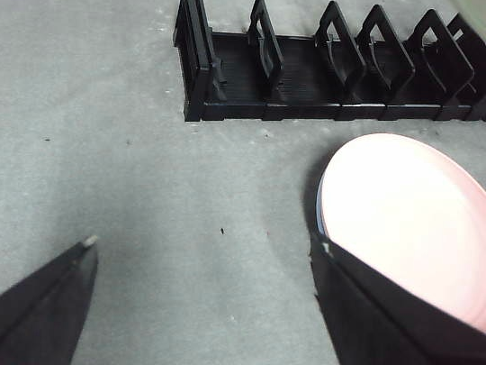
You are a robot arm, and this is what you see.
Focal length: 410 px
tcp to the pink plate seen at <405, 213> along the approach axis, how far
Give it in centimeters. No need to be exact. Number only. 26
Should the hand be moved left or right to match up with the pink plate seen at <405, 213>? right
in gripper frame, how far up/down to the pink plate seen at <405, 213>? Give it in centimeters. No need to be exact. down by 13
